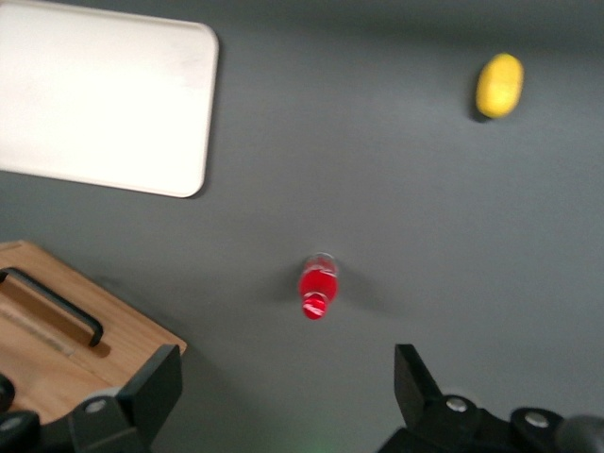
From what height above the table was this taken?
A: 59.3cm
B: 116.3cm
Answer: A
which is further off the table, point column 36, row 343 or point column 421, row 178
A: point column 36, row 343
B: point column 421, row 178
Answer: A
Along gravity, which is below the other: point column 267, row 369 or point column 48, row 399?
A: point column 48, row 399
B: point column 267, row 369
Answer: B
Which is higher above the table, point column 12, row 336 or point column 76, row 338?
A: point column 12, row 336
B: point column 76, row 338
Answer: A
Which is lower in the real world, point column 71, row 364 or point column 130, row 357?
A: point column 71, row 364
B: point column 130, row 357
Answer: B
